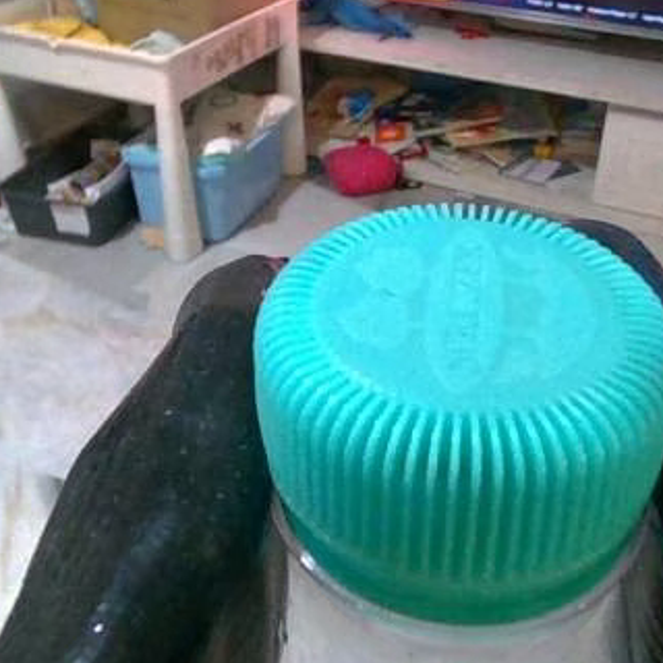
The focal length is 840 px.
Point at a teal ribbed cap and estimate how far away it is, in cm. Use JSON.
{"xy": [471, 371], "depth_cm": 6.1}
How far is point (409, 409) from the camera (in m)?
0.058
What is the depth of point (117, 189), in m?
1.605
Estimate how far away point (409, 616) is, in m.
0.063
